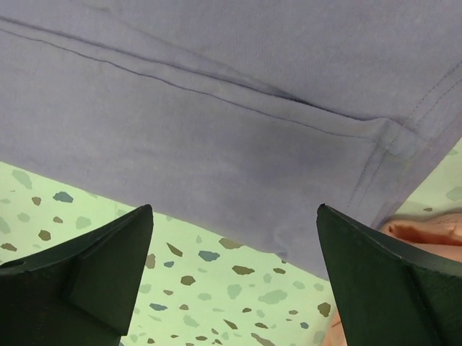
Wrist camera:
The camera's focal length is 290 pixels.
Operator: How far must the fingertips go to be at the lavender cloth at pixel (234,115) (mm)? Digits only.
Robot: 64
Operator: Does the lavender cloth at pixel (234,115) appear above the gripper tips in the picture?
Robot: yes
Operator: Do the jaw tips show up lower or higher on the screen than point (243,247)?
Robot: higher
